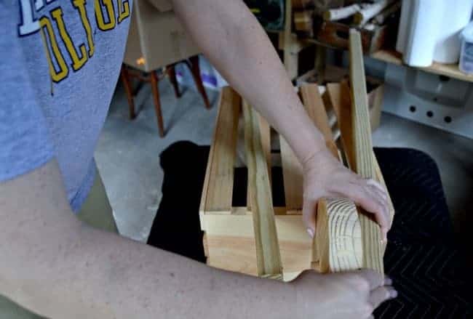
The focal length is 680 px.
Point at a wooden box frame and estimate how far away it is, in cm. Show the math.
Position in the image: (284, 225)
Opposite edges: (249, 273), (359, 35)
Size in the image = sqrt((359 - 249)^2 + (273 - 35)^2) = 262 px
Actual size ≈ 41.0 cm
Depth = focal length * actual size / size in the image = 680 * 41.0 / 262 = 106.4 cm
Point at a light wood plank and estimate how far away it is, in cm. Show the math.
Position in the image: (364, 151)
Opposite edges: (354, 29), (373, 269)
Size in the image = sqrt((373 - 354)^2 + (269 - 29)^2) = 241 px
Actual size ≈ 37.9 cm
Depth = focal length * actual size / size in the image = 680 * 37.9 / 241 = 106.9 cm
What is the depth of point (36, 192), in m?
0.740
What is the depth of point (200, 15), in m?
1.014
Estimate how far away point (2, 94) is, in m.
0.723
